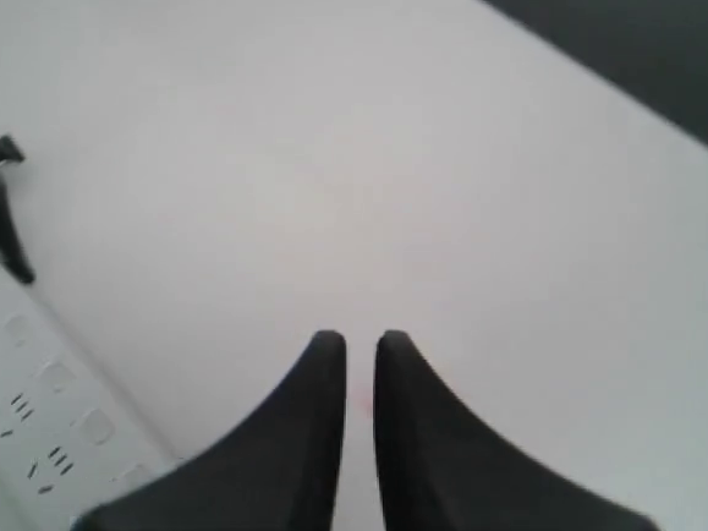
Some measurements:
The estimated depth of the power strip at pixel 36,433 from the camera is 0.347 meters.
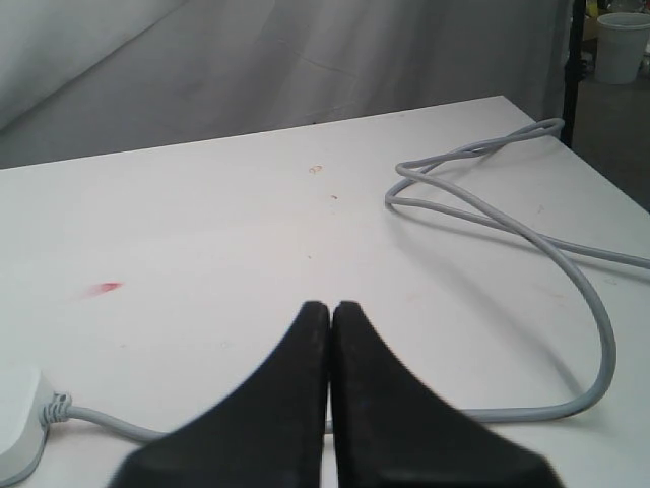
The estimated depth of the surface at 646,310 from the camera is 0.350 meters.
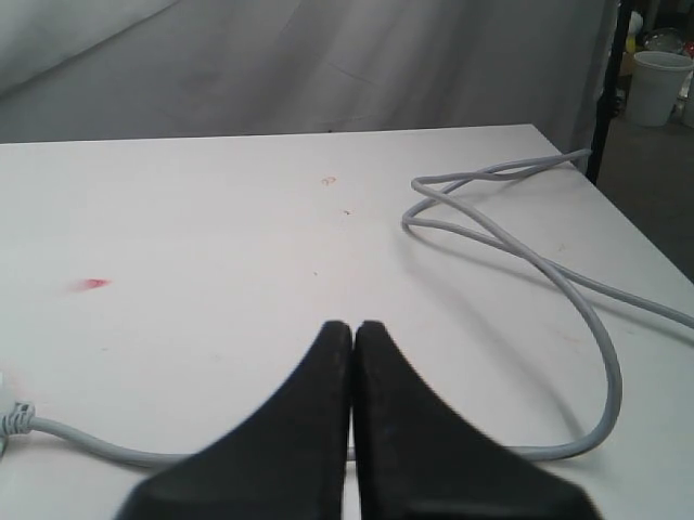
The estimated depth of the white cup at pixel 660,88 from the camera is 2.342 meters.
